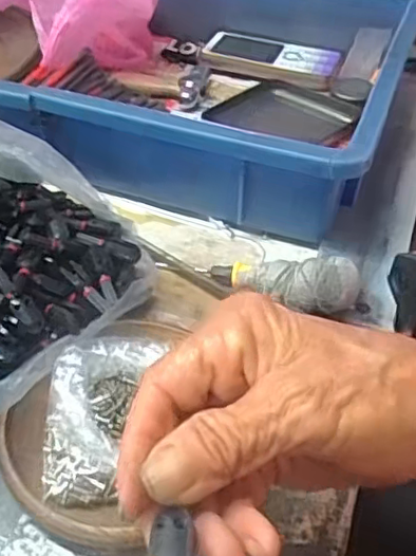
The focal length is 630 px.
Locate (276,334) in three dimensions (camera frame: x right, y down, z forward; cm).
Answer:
(2.3, 1.9, 21.9)

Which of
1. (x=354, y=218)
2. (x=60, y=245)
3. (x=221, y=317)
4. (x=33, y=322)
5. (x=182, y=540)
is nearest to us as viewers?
(x=182, y=540)

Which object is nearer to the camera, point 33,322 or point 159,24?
point 33,322

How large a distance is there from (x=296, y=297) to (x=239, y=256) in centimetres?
6.4

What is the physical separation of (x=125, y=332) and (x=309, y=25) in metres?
0.375

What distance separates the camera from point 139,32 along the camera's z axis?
57.2cm

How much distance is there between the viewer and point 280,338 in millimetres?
219

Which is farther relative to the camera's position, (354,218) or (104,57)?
(104,57)

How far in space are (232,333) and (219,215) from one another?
21.1 cm

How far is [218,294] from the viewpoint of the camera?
1.236 feet

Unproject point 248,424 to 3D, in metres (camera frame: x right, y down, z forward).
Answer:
(0.012, 0.045, 0.204)

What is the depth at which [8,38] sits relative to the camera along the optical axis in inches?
19.45

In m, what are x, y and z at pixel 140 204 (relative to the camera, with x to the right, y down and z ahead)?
(-0.047, -0.052, 0.440)

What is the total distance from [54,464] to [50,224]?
0.532ft

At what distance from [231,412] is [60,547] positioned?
0.370 feet

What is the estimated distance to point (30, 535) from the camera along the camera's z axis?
0.885ft

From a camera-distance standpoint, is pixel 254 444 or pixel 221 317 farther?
pixel 221 317

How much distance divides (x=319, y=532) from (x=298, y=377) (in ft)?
0.346

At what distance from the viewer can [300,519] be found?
283 millimetres

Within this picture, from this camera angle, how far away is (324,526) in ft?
0.925

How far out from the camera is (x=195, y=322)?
0.364 m

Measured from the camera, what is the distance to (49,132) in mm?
416

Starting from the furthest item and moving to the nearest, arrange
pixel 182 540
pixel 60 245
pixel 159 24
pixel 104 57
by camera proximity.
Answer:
pixel 159 24 → pixel 104 57 → pixel 60 245 → pixel 182 540
